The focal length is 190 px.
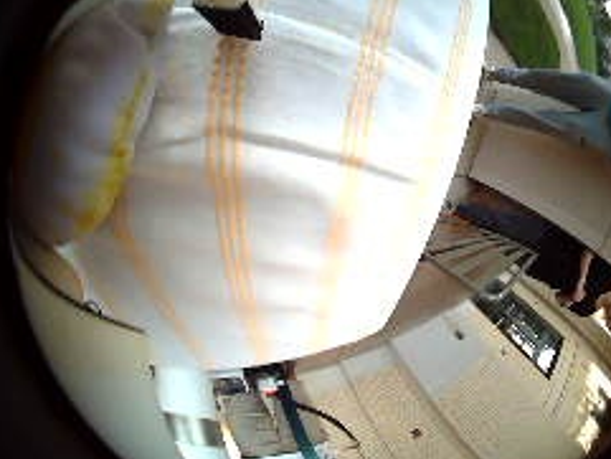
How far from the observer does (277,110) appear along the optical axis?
74 millimetres

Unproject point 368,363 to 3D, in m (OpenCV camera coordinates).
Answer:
(0.776, 1.979, 2.397)

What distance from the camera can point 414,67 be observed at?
6.8 centimetres

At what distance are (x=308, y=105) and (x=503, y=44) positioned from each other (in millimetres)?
1956

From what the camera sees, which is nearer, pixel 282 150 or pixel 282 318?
pixel 282 150

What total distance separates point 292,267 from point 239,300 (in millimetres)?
47

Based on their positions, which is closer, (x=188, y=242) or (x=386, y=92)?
(x=386, y=92)

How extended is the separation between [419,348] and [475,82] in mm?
3499

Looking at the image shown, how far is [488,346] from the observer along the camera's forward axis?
2.087 m

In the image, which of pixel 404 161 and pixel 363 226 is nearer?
pixel 404 161

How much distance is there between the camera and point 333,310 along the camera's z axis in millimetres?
174

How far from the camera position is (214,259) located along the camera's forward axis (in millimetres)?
111

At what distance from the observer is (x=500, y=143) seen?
2.516 feet

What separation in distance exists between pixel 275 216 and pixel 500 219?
1521mm

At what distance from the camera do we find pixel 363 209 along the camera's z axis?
0.116 m

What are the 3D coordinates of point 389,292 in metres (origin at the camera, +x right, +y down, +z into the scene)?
(0.085, 0.070, 0.188)

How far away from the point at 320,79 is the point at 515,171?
1.516 meters

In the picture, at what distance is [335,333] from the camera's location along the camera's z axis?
205 millimetres

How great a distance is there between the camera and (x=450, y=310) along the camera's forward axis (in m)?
2.944

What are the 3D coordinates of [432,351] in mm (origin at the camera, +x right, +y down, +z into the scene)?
(1816, 2044, 2348)

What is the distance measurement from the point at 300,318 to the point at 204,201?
0.125 m
